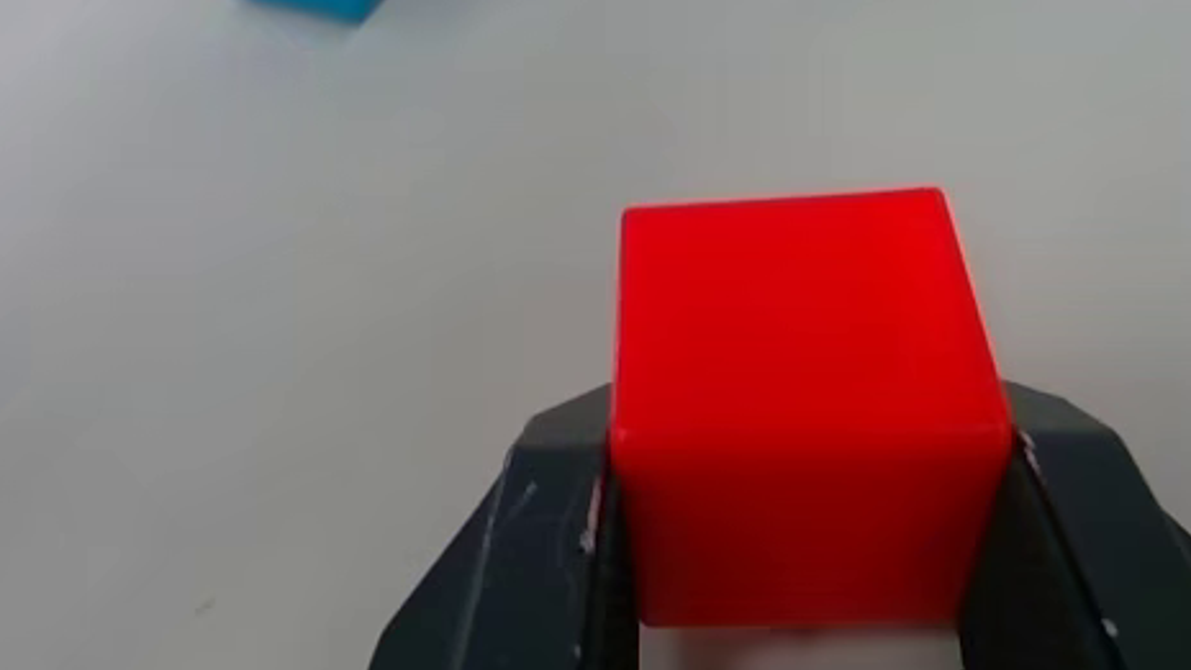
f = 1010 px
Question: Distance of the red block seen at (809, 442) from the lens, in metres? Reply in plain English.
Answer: Measured from the camera, the red block seen at (809, 442) is 0.073m away.

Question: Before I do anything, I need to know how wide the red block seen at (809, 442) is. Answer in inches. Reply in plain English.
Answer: To grasp the red block seen at (809, 442), the gripper must open about 1.1in.

